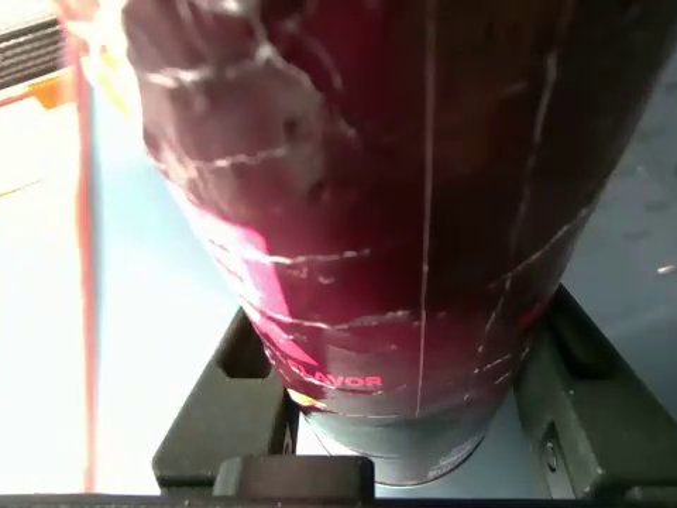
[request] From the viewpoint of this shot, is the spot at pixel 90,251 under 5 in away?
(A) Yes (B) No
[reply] B
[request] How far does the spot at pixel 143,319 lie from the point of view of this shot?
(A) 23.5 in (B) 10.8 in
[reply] B
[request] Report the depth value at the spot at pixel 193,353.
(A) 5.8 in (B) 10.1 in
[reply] B
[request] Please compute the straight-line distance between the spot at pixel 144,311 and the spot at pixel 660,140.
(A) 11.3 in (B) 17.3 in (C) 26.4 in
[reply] A
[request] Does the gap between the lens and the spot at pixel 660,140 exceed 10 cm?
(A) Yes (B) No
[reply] A
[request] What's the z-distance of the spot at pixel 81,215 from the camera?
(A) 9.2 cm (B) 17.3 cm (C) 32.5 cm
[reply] C
